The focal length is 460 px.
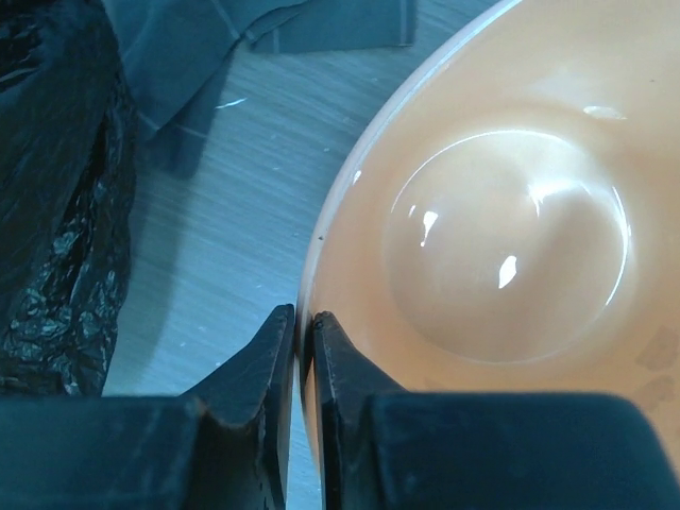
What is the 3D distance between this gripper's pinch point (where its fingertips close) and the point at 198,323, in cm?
26.2

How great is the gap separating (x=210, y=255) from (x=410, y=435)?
0.358 metres

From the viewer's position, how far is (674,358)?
20.9cm

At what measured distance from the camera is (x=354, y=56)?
34.9 centimetres

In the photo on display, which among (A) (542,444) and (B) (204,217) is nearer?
(A) (542,444)

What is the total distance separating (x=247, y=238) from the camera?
14.64 inches

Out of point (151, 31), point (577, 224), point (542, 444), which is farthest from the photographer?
point (151, 31)

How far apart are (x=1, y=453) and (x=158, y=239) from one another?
1.201 feet

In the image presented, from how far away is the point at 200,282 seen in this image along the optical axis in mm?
378

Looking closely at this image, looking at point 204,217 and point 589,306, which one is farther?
point 204,217

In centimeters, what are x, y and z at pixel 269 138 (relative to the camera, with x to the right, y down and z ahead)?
(-5.6, -9.1, 35.9)

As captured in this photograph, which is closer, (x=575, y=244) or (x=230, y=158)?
(x=575, y=244)

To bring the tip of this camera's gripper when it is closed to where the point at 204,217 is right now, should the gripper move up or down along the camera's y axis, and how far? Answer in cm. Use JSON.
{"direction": "up", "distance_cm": 5.1}

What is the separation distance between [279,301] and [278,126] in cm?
14.0

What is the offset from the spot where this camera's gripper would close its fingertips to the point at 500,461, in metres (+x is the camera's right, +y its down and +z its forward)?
(0.023, -0.006, -0.116)

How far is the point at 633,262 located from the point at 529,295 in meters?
0.050

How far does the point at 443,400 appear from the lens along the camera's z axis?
3.5cm

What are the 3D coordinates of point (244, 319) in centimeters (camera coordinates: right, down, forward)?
(-8.0, 5.4, 38.3)

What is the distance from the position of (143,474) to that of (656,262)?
24.6cm

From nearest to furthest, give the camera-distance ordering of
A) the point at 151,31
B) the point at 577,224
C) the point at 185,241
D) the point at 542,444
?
the point at 542,444, the point at 577,224, the point at 151,31, the point at 185,241

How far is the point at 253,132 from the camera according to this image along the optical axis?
35.8cm

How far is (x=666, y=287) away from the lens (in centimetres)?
21.6

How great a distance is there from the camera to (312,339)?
125 millimetres

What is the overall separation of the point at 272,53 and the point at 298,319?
0.277 meters

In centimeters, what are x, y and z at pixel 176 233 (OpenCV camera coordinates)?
(-13.5, -1.8, 37.2)

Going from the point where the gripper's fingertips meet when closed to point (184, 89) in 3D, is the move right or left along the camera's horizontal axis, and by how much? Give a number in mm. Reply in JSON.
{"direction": "left", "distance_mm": 104}

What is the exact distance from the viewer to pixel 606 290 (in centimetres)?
22.6
